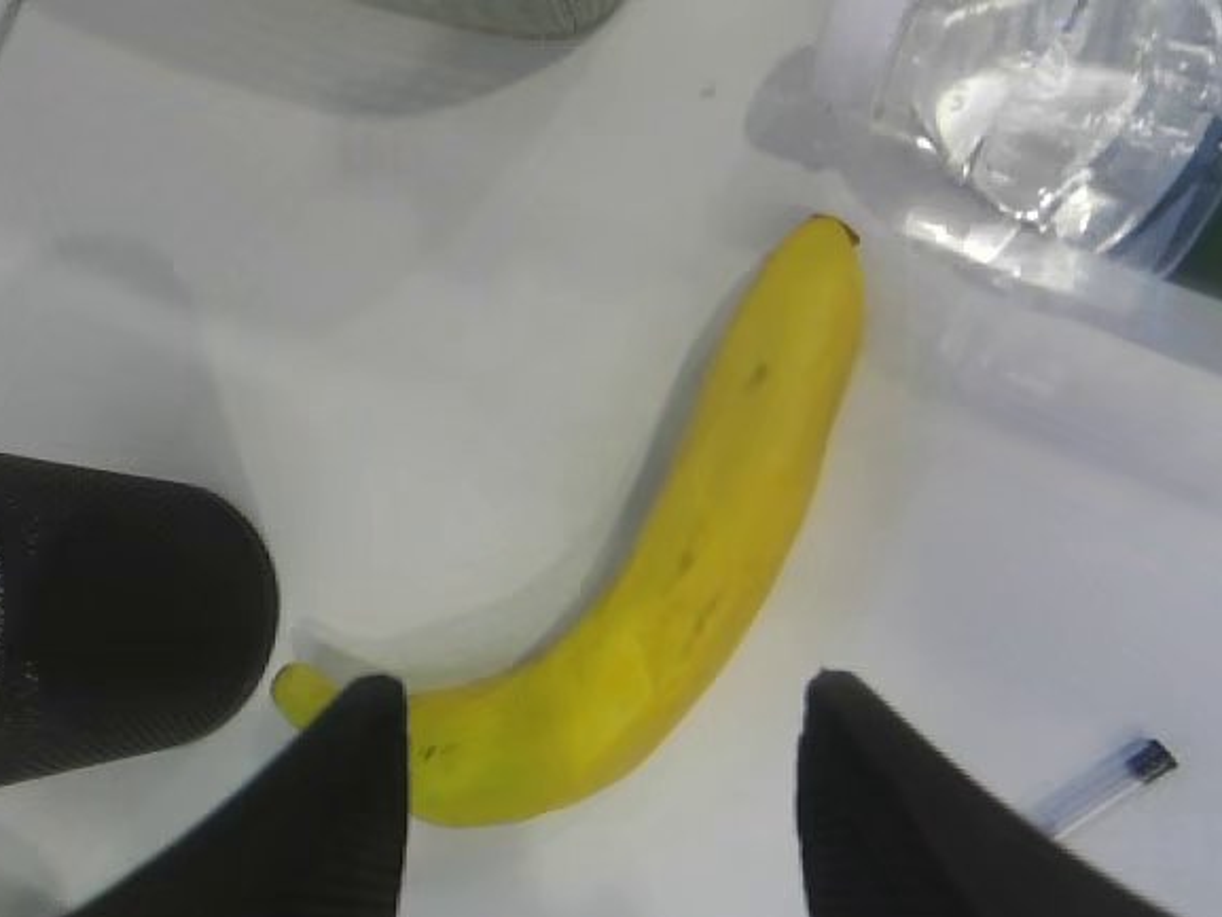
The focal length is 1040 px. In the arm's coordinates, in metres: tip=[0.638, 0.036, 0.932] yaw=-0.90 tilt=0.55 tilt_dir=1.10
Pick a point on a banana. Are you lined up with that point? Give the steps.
Banana: pixel (719, 551)
Where the gripper would land: (744, 672)
Offset right in the image ≈ -0.001 m
Offset up in the image ≈ 0.029 m
Image right, in the arm's axes = (cos(yaw), sin(yaw)) = (cos(-0.90), sin(-0.90)) = (0.622, -0.783)
Image up, in the arm's axes = (-sin(yaw), cos(yaw)) = (0.783, 0.622)
Move = offset right · image right + offset up · image up = -0.001 · (0.622, -0.783) + 0.029 · (0.783, 0.622) = (0.022, 0.019) m
New position = tip + move = (0.638, 0.036) + (0.022, 0.019) = (0.660, 0.055) m
Length of the move = √(0.022² + 0.019²) = 0.029 m
Lined up (within 0.02 m)? 0.029 ≥ 0.02, so no
